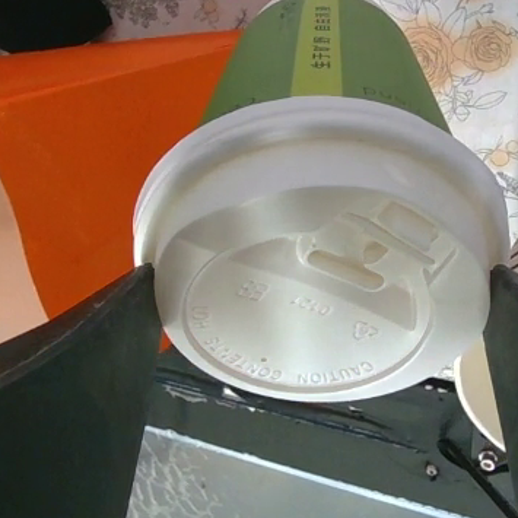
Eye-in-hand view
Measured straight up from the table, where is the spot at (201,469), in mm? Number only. 0
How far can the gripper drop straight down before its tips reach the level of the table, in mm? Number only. 263
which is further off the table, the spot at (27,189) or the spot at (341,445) spot at (27,189)
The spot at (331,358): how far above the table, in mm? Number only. 270
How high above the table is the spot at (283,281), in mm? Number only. 278
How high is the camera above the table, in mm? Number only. 383
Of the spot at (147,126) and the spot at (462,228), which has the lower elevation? spot at (147,126)
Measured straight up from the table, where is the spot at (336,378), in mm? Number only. 269
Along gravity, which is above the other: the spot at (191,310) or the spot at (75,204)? spot at (191,310)
